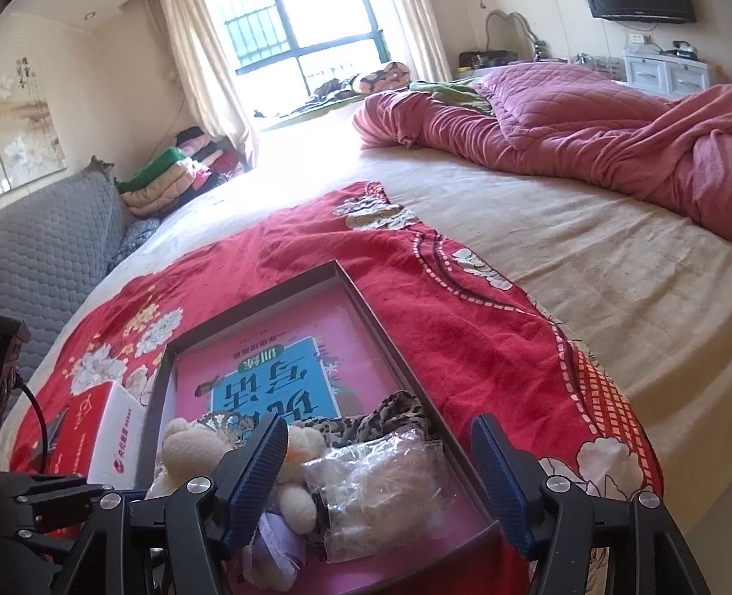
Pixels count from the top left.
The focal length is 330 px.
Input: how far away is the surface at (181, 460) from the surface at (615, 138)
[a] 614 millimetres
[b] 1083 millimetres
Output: a
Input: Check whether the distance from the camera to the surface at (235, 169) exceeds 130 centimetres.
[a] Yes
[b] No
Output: a
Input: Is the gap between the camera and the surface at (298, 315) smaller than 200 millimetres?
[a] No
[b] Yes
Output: a
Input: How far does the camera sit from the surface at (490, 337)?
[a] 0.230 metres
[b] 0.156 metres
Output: a
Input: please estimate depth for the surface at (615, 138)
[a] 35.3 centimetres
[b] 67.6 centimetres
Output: a
